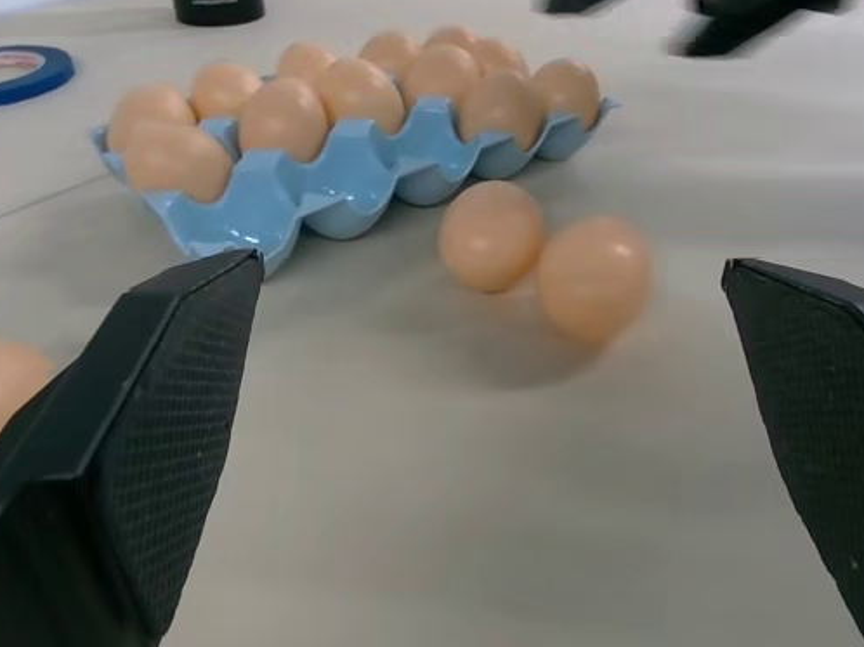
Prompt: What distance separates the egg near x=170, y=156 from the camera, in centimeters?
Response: 27.0 cm

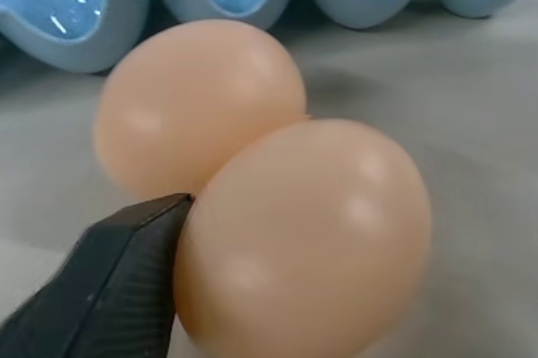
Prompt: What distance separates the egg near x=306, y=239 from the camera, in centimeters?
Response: 7.8 cm

